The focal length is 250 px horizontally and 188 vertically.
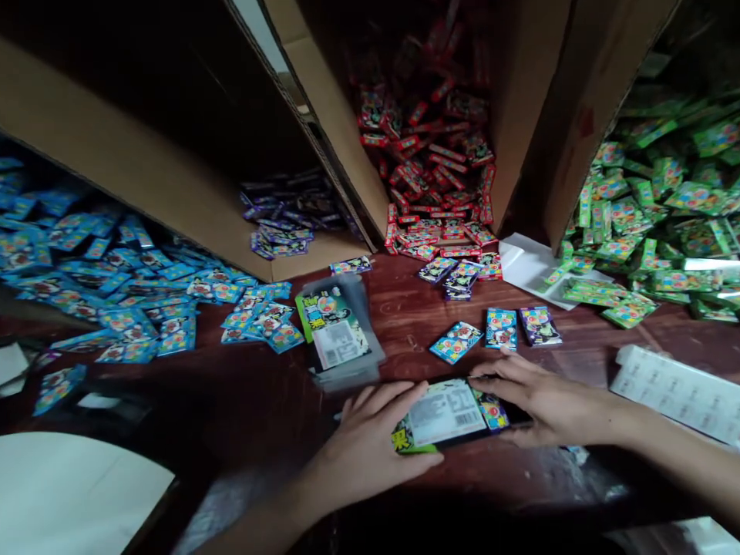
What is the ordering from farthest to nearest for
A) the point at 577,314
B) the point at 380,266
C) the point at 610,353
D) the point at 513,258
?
the point at 380,266 > the point at 513,258 > the point at 577,314 > the point at 610,353

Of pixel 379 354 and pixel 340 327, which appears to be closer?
pixel 379 354

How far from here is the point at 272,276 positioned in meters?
0.603

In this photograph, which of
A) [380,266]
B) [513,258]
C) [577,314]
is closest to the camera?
[577,314]

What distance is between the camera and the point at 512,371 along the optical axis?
249mm

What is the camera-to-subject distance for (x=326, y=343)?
0.421 m

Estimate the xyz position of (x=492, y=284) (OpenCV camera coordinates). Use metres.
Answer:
(0.230, 0.018, 0.427)

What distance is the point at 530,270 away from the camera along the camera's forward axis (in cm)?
42.0

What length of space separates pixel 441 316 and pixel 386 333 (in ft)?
0.336

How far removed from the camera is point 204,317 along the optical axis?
57.9 centimetres

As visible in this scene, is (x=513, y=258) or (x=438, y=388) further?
(x=513, y=258)

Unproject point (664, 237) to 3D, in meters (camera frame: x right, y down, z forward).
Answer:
(0.538, -0.098, 0.337)

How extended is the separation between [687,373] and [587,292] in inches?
6.94

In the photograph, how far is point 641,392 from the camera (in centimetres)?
25.0

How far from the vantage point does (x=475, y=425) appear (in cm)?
26.3

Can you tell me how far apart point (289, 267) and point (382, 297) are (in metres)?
0.252

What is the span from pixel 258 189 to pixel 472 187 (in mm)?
526

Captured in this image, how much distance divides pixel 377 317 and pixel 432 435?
23.8 cm

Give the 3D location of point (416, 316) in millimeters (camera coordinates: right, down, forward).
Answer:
(84, 94, 435)

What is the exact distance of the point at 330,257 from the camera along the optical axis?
2.013 ft

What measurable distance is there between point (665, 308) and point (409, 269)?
0.467 meters

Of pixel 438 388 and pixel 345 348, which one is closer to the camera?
pixel 438 388

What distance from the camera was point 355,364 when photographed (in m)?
0.392
